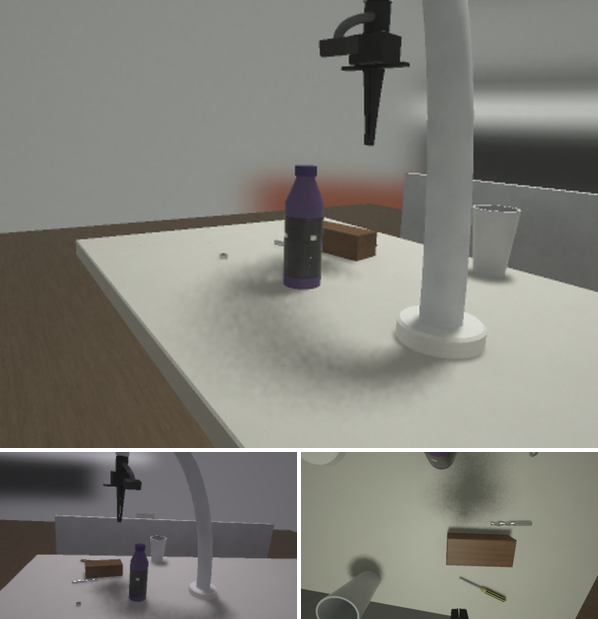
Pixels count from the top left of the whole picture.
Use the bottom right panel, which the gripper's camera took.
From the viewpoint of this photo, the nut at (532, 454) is 0.281 m away.
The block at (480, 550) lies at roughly 0.286 m from the camera.
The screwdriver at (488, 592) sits 0.347 m from the camera.
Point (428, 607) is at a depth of 0.368 m.
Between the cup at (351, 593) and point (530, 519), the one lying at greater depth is point (530, 519).
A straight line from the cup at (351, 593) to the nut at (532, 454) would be 0.401 m long.
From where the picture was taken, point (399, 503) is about 0.306 m away.
